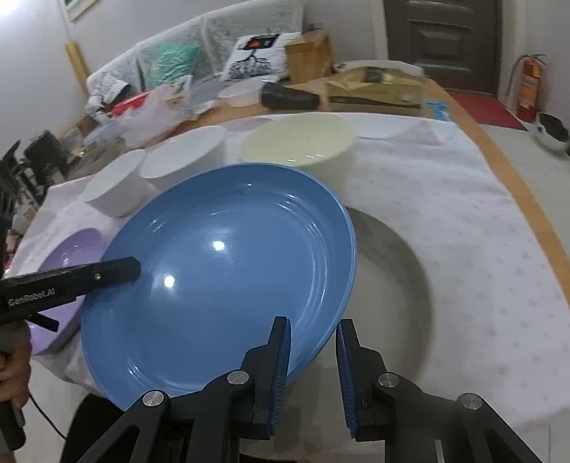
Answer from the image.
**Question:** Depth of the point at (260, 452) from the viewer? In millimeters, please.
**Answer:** About 128 millimeters.

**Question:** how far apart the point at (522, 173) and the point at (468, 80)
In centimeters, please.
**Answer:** About 111.7 centimeters.

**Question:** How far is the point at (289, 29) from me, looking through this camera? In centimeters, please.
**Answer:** About 130.9 centimeters.

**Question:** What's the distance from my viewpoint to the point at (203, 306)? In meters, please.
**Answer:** About 0.184 meters.

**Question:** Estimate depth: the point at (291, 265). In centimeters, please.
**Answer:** About 17.7 centimeters.

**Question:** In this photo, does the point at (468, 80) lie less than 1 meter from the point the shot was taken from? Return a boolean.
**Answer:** False

